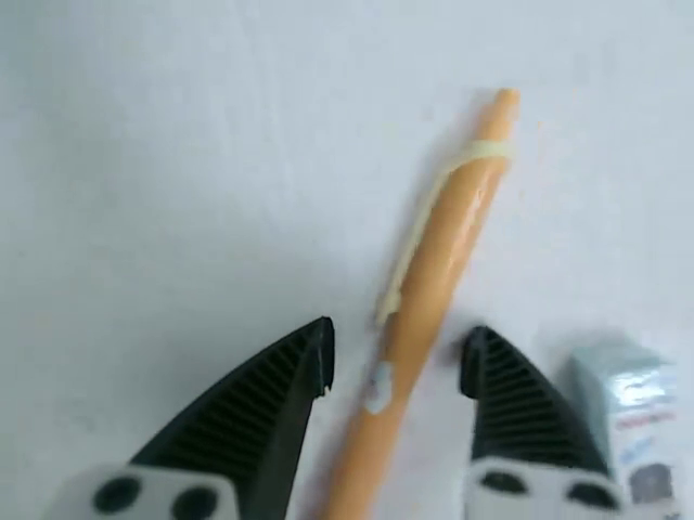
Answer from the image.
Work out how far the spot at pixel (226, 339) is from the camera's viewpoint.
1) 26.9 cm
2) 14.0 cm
2)
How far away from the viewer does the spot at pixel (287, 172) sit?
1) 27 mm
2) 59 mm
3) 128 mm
3)
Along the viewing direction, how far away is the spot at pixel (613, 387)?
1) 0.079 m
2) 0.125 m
2)
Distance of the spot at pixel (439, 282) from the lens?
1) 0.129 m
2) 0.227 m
1)
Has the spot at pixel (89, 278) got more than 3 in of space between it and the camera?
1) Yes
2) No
1)
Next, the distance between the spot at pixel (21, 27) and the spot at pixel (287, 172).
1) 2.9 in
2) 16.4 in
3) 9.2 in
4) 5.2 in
1)
